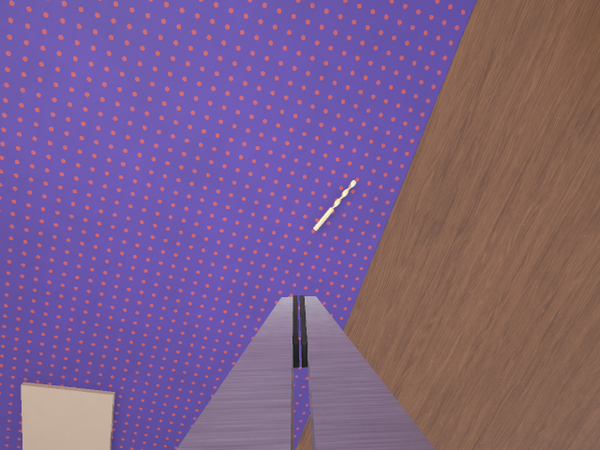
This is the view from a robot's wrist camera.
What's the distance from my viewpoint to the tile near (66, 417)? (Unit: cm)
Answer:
39.0
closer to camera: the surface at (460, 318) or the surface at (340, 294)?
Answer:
surface at (340, 294)
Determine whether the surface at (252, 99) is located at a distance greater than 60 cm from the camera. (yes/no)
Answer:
no
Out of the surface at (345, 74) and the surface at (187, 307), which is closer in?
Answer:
surface at (345, 74)
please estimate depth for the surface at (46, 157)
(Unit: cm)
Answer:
30.7
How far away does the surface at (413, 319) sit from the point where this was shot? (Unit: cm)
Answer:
128.1
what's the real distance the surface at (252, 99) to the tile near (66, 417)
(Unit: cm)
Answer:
43.0
